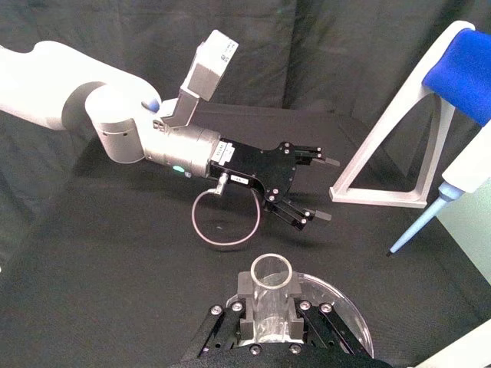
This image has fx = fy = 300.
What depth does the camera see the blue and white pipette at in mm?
257 mm
